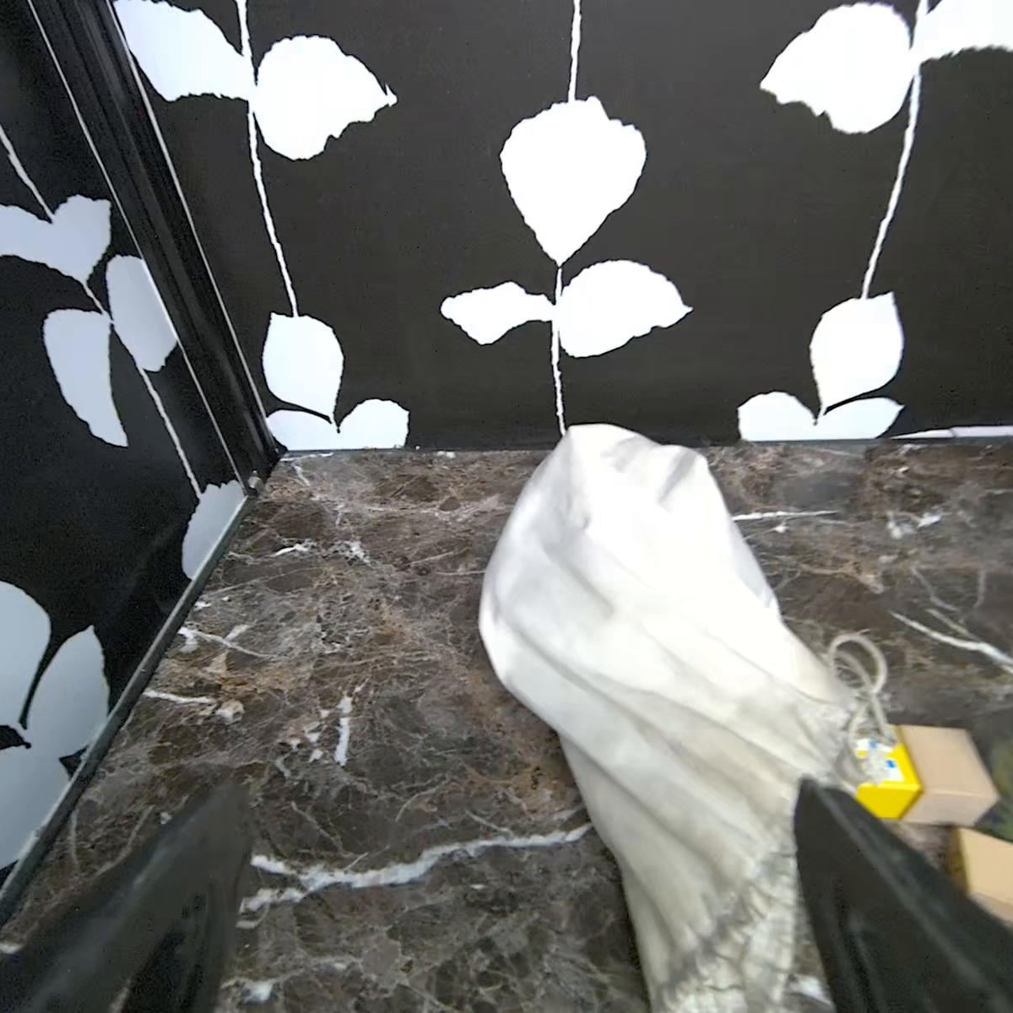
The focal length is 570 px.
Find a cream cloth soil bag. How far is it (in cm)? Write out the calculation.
Position in the image: (636, 638)
Edges: (570, 766), (811, 653)
Size in pixels = sqrt((811 - 570)**2 + (766 - 653)**2) = 266 px
True size ~ 11.8 cm
Depth = focal length * true size / size in pixels = 570 * 11.8 / 266 = 25.3 cm
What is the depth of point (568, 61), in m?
0.363
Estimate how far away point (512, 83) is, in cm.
37.1
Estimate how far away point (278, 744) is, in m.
0.309
